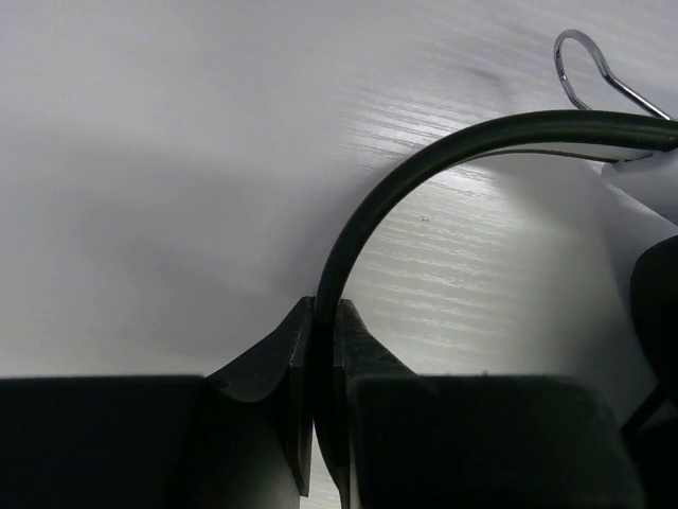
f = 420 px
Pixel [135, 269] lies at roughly 14 cm from the camera.
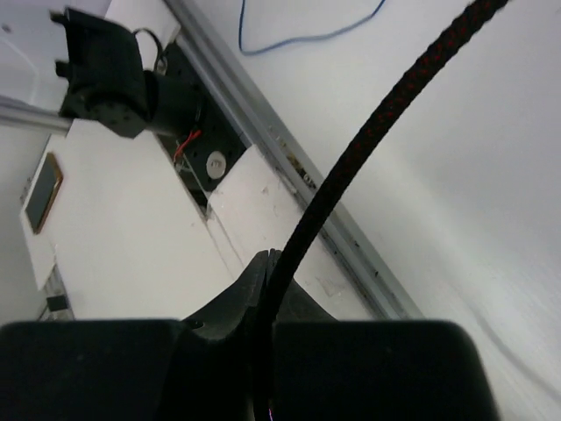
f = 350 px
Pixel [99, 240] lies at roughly 56 cm from the camera.
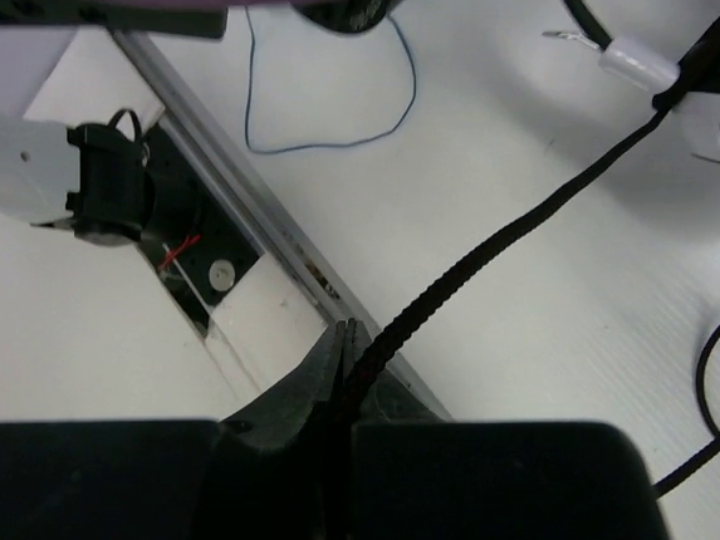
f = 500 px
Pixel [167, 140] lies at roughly 51 cm from the camera.
